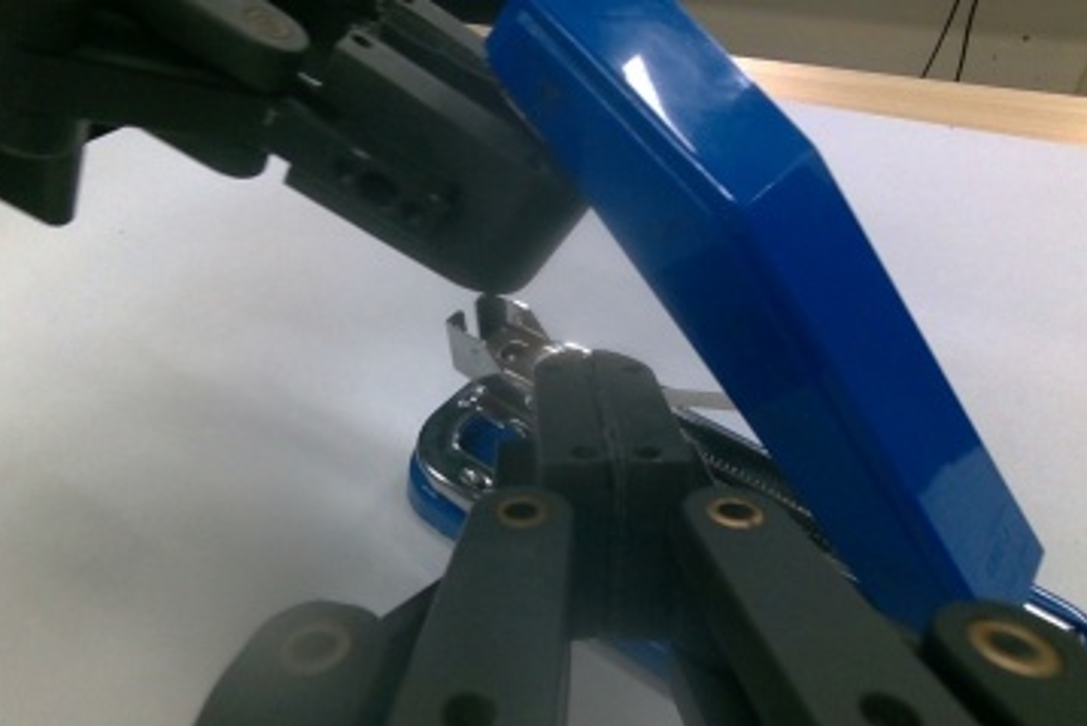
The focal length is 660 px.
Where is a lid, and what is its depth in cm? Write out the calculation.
Location: (751, 274)
Endpoints: (697, 349), (860, 232)
Size in pixels = √((860 − 697)² + (349 − 232)²) = 201 px
Actual size ≈ 2.7 cm
Depth = focal length × actual size / size in pixels = 660 × 2.7 / 201 = 8.9 cm
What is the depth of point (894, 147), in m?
0.253
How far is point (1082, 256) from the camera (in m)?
0.192
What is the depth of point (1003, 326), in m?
0.176
